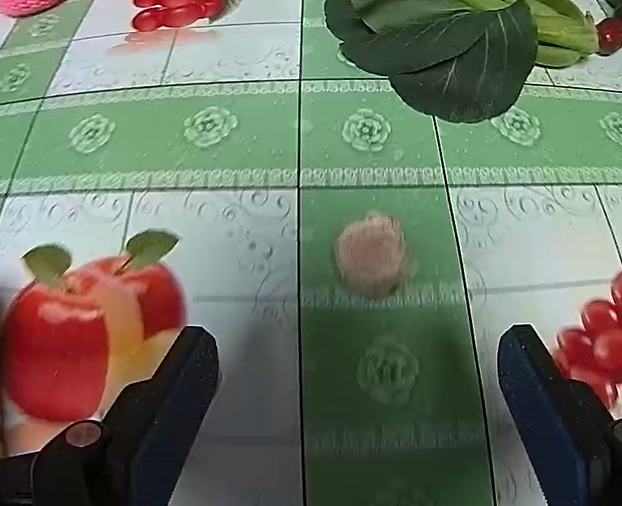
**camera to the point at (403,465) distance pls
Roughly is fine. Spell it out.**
fourteen centimetres

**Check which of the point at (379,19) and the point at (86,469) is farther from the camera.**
the point at (379,19)

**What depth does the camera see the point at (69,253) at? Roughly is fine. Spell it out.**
eighteen centimetres

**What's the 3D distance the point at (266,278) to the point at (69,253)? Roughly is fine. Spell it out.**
eight centimetres

